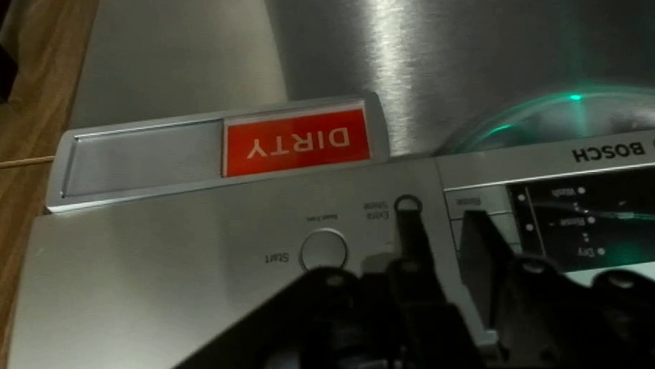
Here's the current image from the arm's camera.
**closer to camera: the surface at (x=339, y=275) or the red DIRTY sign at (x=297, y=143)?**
The surface at (x=339, y=275)

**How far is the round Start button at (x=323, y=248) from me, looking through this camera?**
Roughly 23.8 centimeters

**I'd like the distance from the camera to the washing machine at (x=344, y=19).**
Roughly 33.8 centimeters

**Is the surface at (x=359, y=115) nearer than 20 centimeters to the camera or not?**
Nope

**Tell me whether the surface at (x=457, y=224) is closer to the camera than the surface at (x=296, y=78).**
Yep

